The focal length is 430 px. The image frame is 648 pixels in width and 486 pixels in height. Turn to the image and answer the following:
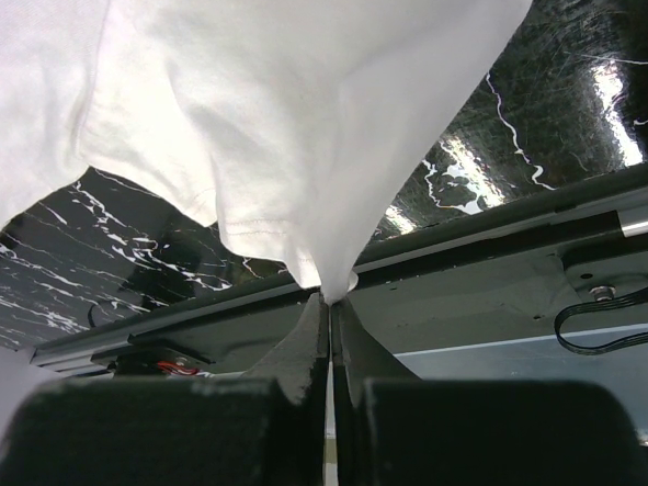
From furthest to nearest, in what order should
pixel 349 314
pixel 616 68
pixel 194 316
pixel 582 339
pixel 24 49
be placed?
pixel 194 316 → pixel 582 339 → pixel 24 49 → pixel 616 68 → pixel 349 314

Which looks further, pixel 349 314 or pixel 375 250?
pixel 375 250

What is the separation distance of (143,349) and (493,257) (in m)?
0.430

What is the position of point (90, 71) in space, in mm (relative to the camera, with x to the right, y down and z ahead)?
(-94, -69, 175)

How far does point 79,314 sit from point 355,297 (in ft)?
1.061

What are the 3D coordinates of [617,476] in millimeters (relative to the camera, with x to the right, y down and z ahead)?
(21, 16, 29)

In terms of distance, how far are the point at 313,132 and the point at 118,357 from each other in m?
0.497

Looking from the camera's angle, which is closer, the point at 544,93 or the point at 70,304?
the point at 544,93

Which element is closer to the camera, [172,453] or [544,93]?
[172,453]

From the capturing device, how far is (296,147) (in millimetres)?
188

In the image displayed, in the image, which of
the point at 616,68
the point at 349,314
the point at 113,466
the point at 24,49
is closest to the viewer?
the point at 113,466

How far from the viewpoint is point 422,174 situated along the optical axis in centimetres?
20.6

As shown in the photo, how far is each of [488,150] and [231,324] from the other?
30.1 centimetres

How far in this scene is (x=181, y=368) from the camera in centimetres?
55.0

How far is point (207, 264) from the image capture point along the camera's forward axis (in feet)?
1.051

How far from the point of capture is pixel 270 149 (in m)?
0.192

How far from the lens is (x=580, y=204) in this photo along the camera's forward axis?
0.218 metres

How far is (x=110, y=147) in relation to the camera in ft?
0.661

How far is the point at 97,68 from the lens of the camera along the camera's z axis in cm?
17.2

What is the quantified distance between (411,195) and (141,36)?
0.137m

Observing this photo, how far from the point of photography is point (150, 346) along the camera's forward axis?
503 mm

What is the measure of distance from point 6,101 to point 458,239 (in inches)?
9.62

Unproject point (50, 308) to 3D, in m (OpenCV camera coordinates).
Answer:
(-0.292, 0.070, 0.462)
